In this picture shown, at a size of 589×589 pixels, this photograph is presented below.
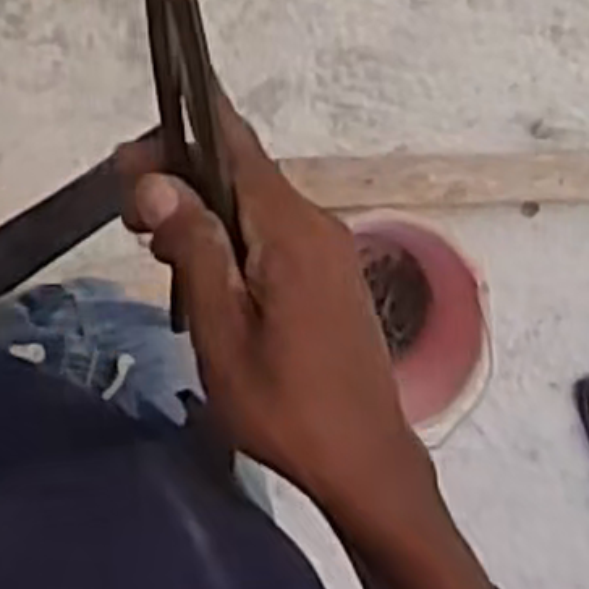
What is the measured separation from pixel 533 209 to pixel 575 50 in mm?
214

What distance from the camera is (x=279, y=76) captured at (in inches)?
56.42

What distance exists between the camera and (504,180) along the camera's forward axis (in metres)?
1.47

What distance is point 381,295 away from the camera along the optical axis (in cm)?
144.8

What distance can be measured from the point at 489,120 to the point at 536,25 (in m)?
0.14

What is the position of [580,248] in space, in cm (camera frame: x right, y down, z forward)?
(37.2, -6.0, 155.9)

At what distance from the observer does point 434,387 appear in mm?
1481

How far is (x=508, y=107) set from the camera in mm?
1491

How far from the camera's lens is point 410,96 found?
1.46 meters

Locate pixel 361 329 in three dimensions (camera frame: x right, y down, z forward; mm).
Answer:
(26, 13, 463)

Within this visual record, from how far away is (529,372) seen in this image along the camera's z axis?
157.3cm

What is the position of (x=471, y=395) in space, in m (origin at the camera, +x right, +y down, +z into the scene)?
(0.207, 0.116, 1.416)

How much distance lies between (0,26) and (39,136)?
0.14 metres

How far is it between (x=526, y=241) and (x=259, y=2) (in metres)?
0.46

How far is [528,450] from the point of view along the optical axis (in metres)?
1.58

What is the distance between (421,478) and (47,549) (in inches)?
6.43

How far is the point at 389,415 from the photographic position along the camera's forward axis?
0.47 m
